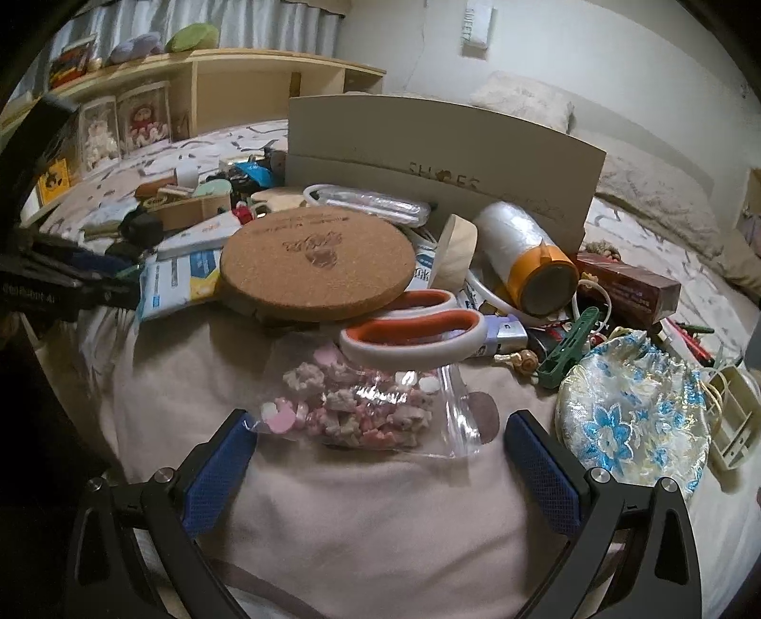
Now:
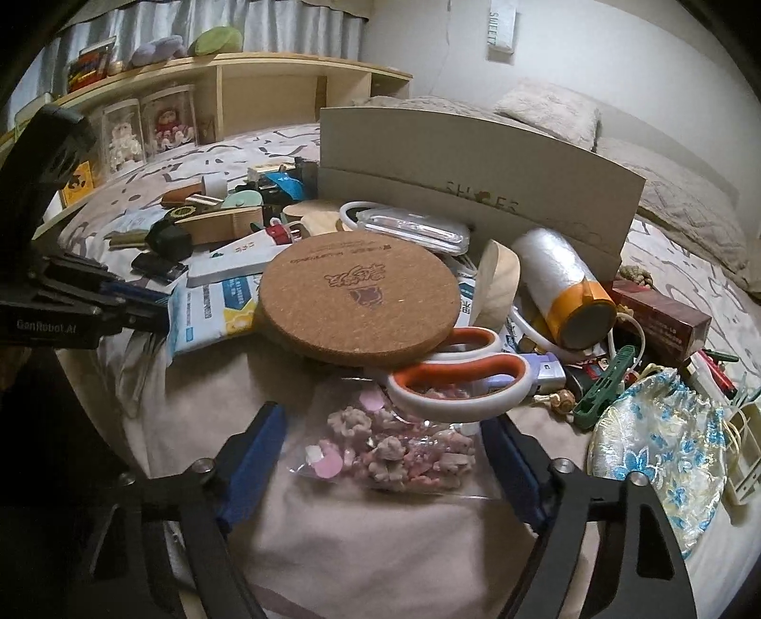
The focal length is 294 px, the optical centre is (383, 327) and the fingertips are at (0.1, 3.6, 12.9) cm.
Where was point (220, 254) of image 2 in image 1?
[188, 234]
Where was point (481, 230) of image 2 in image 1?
[442, 207]
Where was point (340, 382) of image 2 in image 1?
[296, 340]
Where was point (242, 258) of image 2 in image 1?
[209, 235]
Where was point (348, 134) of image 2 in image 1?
[315, 121]
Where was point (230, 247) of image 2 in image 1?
[198, 228]
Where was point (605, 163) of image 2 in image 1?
[566, 139]
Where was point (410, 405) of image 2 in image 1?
[360, 354]
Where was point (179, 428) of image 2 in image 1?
[144, 398]
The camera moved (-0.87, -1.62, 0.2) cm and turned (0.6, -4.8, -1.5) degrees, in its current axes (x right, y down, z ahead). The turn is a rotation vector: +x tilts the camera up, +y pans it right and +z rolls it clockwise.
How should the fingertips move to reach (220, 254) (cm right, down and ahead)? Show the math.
In image 1: (188, 234)
Lens distortion: too large to triangulate
Estimated depth ≈ 18.8 cm
Right of the camera ≈ -12.0 cm
Down from the camera ≈ -5.4 cm
Offset = (right, down, depth) − fingertips = (-12.0, -5.4, 18.8) − (0.1, 3.6, 12.9) = (-12.1, -9.0, 5.9) cm
Between the fingers? no
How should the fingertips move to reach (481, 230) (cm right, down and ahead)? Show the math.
In image 1: (442, 207)
Lens distortion: small
Without the rotation = (442, 207) rotated by (-0.6, 4.8, 1.5) degrees = (471, 210)
Parallax in y = 210 − 230 = -20 px
Pixels from centre = 210 − 327 = -117 px
Depth = (focal length × move down − pixels from centre × move ahead) ÷ parallax = (294 × (-1.62) − (-117) × 0.2) ÷ (-20) = (-476.28 − (-23.4)) ÷ (-20) = -452.88 ÷ (-20) = 22.6 cm
Right of the camera ≈ 8.1 cm
Down from the camera ≈ -8.1 cm
Offset = (right, down, depth) − fingertips = (8.1, -8.1, 22.6) − (0.1, 3.6, 12.9) = (8.0, -11.7, 9.7) cm
Between the fingers? no
